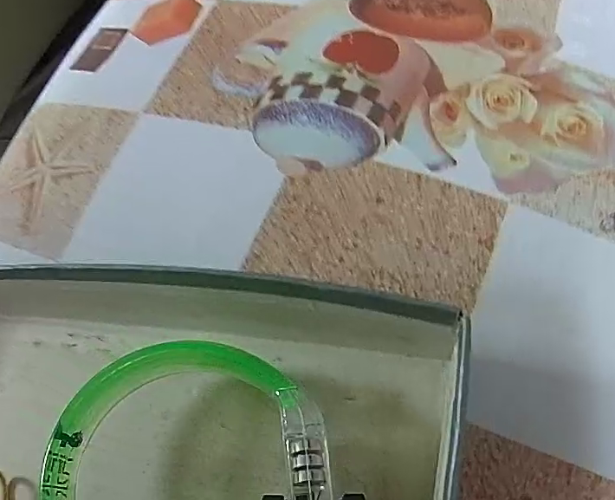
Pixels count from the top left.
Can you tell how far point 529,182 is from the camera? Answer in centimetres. 15.0cm
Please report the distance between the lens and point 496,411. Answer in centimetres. 12.6cm
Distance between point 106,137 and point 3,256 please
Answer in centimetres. 6.0cm
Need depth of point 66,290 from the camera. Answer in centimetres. 13.8cm
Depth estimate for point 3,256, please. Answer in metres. 0.182m
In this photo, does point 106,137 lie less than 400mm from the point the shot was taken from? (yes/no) yes
